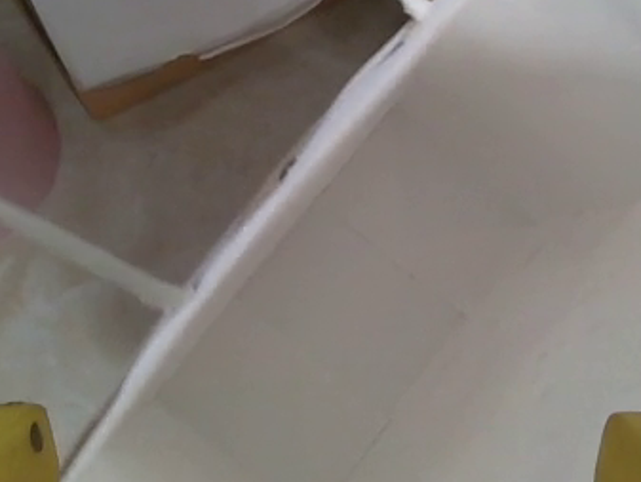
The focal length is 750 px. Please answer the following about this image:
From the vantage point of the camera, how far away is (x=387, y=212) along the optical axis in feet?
1.390

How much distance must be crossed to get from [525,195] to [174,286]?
0.199 m

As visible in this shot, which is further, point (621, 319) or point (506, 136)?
point (506, 136)

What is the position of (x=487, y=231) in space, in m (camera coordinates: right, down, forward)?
(0.095, -0.006, 0.428)

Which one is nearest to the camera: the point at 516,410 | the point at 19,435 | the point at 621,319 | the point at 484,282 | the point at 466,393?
the point at 19,435

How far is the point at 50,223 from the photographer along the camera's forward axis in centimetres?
38.6

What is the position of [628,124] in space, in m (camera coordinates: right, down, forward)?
(0.115, -0.043, 0.275)

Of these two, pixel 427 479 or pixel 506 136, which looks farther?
pixel 506 136

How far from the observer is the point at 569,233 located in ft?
1.185

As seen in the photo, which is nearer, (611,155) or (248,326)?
(611,155)

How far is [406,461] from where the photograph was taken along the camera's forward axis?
0.355m

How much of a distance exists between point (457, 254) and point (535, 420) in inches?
6.61

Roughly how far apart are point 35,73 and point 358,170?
0.187 metres

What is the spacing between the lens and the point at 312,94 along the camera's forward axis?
0.423 metres

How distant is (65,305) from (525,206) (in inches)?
10.22

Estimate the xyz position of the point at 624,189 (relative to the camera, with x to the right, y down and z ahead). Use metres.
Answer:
(0.129, -0.022, 0.316)

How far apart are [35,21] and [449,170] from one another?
0.237 metres

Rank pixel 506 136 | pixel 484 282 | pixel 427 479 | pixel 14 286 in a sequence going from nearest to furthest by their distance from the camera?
1. pixel 427 479
2. pixel 506 136
3. pixel 14 286
4. pixel 484 282

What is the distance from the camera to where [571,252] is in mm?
343

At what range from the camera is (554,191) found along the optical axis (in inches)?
14.88

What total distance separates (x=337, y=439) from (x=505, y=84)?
21.0 centimetres

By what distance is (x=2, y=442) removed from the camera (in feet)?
0.271

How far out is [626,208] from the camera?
0.318 metres
